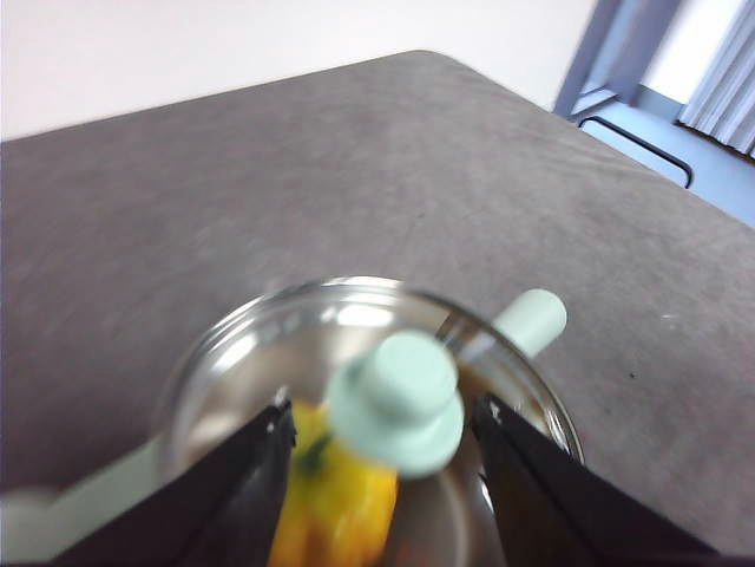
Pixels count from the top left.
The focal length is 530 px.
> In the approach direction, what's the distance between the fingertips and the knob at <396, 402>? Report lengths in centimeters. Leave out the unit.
4.1
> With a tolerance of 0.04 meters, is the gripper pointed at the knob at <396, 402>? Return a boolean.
True
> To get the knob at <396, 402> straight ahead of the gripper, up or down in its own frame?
down
